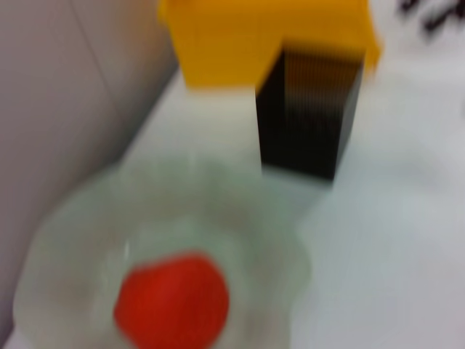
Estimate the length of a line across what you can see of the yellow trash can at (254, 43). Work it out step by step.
Real size ≈ 20.7 cm
Opposite edges: (174, 43), (378, 43)
Size in the image = 378 - 174 = 204 px
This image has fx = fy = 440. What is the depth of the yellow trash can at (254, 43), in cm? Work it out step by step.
Distance from the camera = focal length * real size / size in the image = 440 * 20.7 / 204 = 44.6 cm
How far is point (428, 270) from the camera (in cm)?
35.8
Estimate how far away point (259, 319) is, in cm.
33.4
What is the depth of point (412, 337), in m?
0.330
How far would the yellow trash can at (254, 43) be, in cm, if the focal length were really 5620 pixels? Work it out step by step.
Distance from the camera = focal length * real size / size in the image = 5620 * 20.7 / 204 = 570.3 cm
